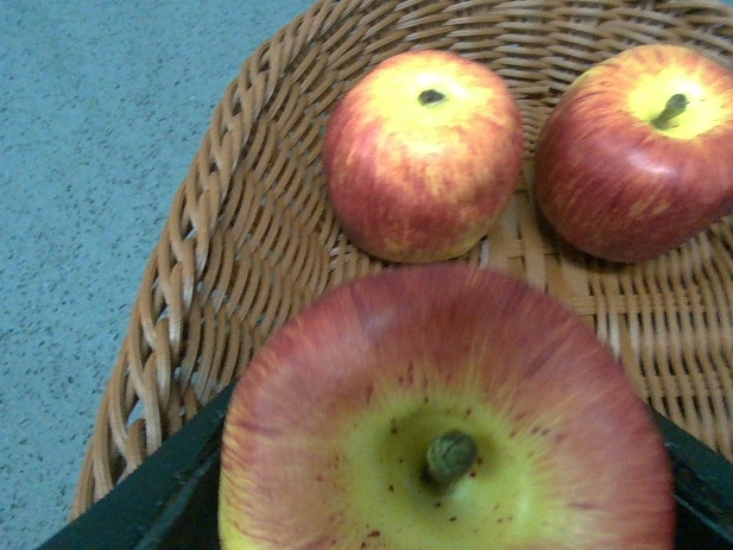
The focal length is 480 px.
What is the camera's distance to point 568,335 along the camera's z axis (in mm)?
63

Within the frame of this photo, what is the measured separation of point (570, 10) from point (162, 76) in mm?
218

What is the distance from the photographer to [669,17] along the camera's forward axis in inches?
7.97

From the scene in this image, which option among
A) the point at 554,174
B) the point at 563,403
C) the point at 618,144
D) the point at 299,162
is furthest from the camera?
the point at 299,162

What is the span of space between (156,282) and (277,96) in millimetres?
88

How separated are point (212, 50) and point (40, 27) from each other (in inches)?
4.45

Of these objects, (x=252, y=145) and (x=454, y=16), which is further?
(x=454, y=16)

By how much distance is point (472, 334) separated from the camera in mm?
62

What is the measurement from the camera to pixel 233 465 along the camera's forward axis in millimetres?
63

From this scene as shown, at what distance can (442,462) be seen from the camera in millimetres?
59

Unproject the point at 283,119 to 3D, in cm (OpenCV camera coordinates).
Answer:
(-3.1, -5.8, 17.7)

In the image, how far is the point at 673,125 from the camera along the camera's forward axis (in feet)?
0.467

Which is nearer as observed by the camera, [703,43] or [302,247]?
[302,247]

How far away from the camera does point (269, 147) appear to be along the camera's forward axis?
0.552 feet

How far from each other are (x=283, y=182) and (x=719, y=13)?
192mm

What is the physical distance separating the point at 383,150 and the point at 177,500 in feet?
0.360

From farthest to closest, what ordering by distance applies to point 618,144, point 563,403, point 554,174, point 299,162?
1. point 299,162
2. point 554,174
3. point 618,144
4. point 563,403

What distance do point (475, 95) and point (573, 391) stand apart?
110 mm

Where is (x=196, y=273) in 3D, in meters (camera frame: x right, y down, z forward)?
(-0.045, 0.000, 0.126)

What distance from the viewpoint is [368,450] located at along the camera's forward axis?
6.1 centimetres

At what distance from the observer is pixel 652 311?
18.1 cm

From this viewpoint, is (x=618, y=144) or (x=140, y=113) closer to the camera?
(x=618, y=144)

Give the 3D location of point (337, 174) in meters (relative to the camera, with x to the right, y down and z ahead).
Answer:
(-0.009, -0.033, 0.158)
